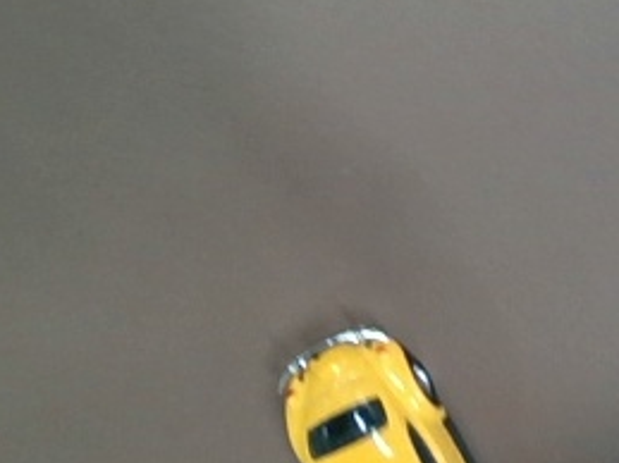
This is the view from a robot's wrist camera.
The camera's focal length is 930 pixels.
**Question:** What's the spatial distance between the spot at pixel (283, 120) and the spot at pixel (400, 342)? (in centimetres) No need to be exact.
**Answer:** about 8 centimetres

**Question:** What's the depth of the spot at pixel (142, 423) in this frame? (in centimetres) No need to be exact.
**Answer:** about 32 centimetres

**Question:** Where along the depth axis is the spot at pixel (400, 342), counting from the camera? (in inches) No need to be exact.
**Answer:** about 12 inches

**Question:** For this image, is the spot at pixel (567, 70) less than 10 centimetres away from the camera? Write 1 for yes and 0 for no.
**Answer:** 0

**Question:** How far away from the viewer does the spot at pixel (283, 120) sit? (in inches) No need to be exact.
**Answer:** about 12 inches

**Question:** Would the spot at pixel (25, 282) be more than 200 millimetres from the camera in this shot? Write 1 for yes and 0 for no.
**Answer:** 1

